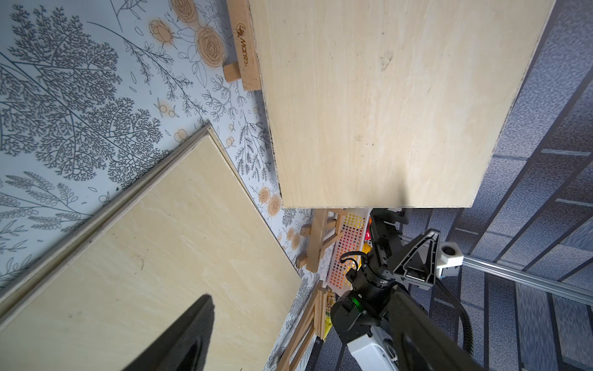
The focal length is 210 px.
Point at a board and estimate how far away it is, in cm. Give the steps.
Location: (392, 81)
Edges: (265, 103), (512, 103)
Size in the image = 512 − 265 = 247 px
Actual size ≈ 28.8 cm
Depth = focal length × actual size / size in the image = 210 × 28.8 / 247 = 24.5 cm
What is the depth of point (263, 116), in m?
0.346
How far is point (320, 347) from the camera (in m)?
0.840
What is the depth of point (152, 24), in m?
0.197
